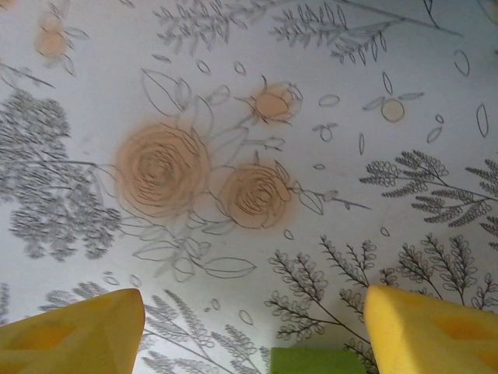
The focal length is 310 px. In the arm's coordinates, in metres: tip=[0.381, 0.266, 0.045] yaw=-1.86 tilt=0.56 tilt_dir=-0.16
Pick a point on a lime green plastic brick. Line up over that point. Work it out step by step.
Lime green plastic brick: pixel (285, 360)
Spot straight below the gripper: (259, 284)
Error right in the image: about 0.010 m
Error up in the image: about -0.025 m
Image right, in the arm's axes = (cos(yaw), sin(yaw)) = (cos(-1.86), sin(-1.86)) = (-0.285, -0.958)
Image up, in the arm's axes = (-sin(yaw), cos(yaw)) = (0.958, -0.285)
Move = error right * image right + error up * image up = 0.010 * (-0.285, -0.958) + (-0.025) * (0.958, -0.285) = (-0.027, -0.002) m
New position = tip + move = (0.381, 0.266) + (-0.027, -0.002) = (0.354, 0.264) m
Distance to move = sqrt((-0.027)^2 + (-0.002)^2) = 0.027 m
Lined up before moving (within 0.02 m)? 0.027 >= 0.02, so no
